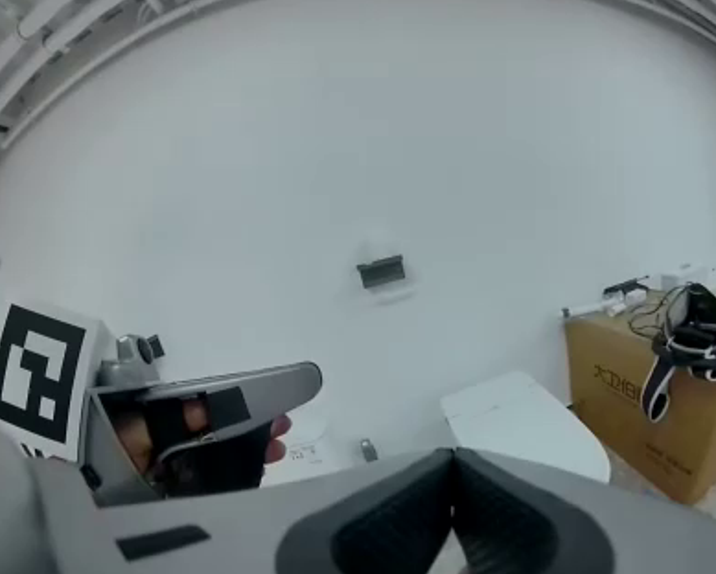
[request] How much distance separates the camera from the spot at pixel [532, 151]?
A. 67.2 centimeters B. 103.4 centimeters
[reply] B
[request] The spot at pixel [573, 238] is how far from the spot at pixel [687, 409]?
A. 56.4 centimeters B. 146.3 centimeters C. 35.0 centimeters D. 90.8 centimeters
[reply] D
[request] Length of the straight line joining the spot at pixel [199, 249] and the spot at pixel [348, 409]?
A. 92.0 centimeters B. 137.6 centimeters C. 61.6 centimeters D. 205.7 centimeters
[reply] A
